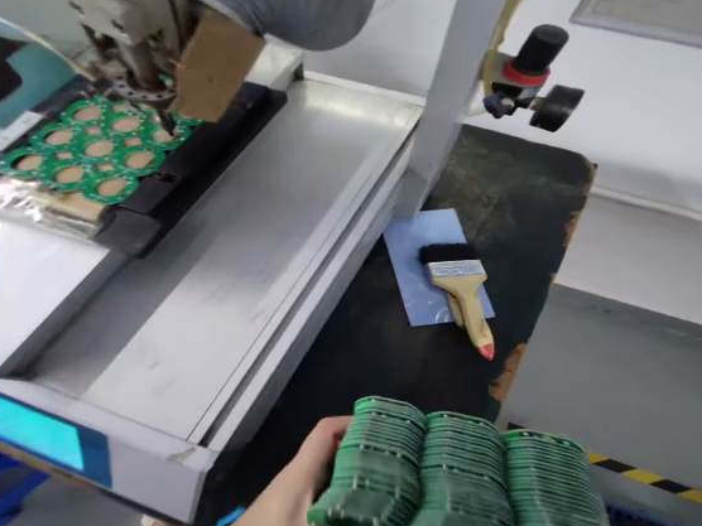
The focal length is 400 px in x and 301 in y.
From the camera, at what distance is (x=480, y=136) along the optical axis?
0.652m

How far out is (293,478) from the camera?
201mm

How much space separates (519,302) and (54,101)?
548 mm

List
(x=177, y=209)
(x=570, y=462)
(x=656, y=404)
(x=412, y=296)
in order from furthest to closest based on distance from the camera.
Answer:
(x=656, y=404) → (x=412, y=296) → (x=177, y=209) → (x=570, y=462)

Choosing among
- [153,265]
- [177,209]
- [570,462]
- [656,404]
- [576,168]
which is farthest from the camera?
[656,404]

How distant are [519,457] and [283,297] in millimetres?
229

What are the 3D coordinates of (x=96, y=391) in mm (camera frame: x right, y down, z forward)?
(-200, 134, 288)

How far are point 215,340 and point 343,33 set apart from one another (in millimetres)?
346

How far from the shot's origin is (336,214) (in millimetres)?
392

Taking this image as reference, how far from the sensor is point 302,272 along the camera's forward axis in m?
0.355

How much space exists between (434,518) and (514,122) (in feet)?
3.831

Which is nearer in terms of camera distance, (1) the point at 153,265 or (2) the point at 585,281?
(1) the point at 153,265

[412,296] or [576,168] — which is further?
[576,168]

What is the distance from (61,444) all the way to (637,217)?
1055 millimetres

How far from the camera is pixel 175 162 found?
1.097ft

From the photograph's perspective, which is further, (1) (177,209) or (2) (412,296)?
(2) (412,296)

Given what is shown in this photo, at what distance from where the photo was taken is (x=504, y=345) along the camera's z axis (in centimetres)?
46.4

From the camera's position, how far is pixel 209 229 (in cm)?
38.2

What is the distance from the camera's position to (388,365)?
44.1 cm

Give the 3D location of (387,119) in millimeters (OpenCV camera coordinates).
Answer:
(39, -204, 461)

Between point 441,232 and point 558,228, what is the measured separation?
0.525 ft

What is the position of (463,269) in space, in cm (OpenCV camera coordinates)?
(14.1, 1.3, 50.5)

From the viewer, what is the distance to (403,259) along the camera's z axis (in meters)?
0.522
